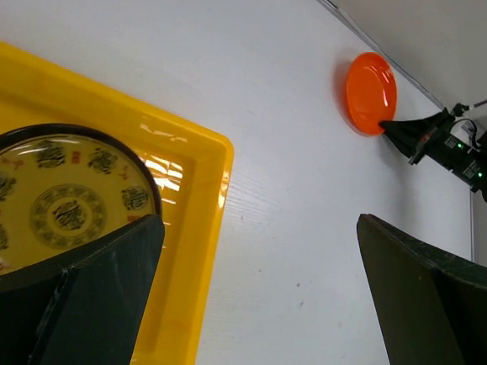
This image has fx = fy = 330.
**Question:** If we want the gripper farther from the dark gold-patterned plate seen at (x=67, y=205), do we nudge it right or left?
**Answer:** Right.

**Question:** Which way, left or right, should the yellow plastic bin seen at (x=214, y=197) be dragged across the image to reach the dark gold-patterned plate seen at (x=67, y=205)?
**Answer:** Left.

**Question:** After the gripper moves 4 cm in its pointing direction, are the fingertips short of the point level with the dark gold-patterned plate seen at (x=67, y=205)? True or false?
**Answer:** True.

